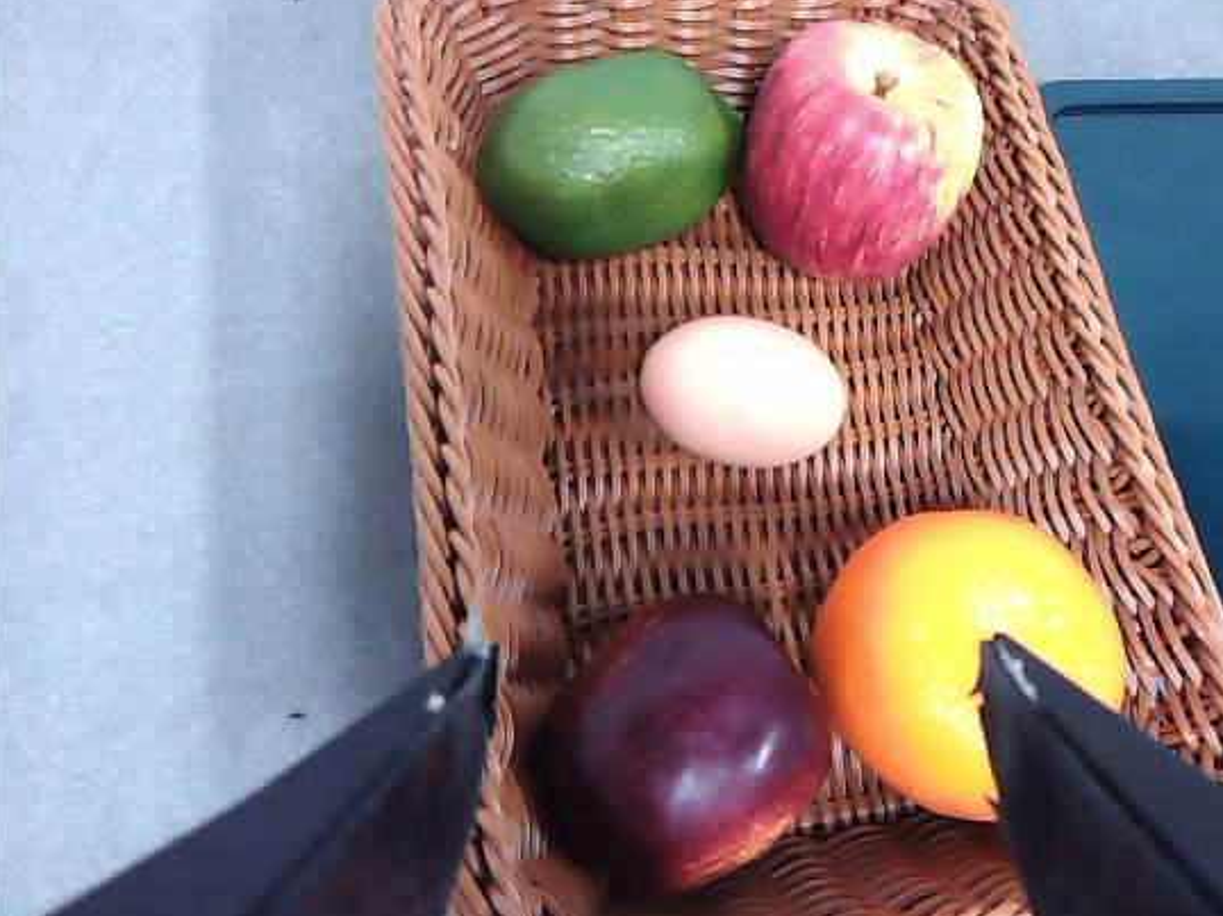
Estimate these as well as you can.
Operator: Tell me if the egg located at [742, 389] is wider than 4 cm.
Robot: Yes.
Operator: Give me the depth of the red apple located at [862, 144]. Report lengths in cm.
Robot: Close to 29 cm.
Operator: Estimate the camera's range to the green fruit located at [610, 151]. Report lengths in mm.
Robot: That's 291 mm.
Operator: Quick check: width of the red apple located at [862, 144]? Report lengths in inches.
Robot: Just about 3 in.
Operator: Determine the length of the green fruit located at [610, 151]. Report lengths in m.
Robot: About 0.08 m, I think.
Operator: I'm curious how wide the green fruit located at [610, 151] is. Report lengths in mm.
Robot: 53 mm or so.
